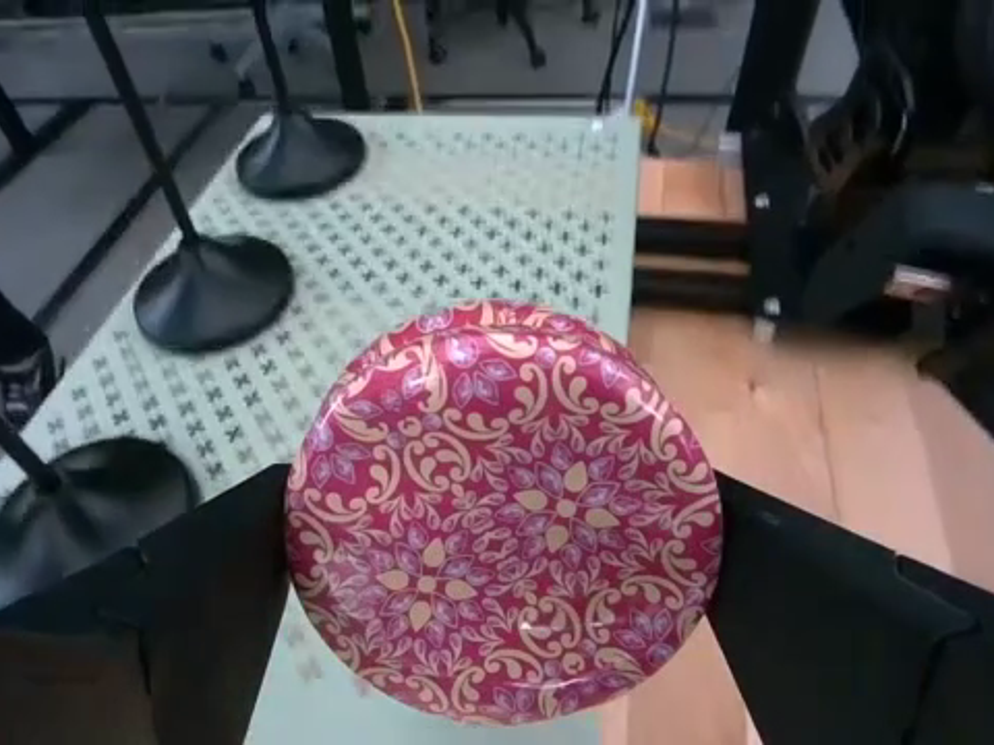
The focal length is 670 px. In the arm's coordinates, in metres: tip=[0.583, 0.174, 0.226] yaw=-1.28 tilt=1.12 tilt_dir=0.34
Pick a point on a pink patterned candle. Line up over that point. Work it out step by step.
Pink patterned candle: pixel (506, 508)
Where the gripper would land: (488, 496)
Error right in the picture ≈ 0.002 m
Error up in the picture ≈ -0.013 m
Picture right, in the arm's axes = (cos(yaw), sin(yaw)) = (cos(-1.28), sin(-1.28)) = (0.287, -0.958)
Picture up, in the arm's axes = (-sin(yaw), cos(yaw)) = (0.958, 0.287)
Move = error right * picture right + error up * picture up = 0.002 * (0.287, -0.958) + (-0.013) * (0.958, 0.287) = (-0.012, -0.006) m
Goal = tip + move = (0.583, 0.174) + (-0.012, -0.006) = (0.571, 0.168) m
Distance to move = sqrt((-0.012)^2 + (-0.006)^2) = 0.013 m
Already lined up (within 0.02 m)? 0.013 < 0.02, so yes
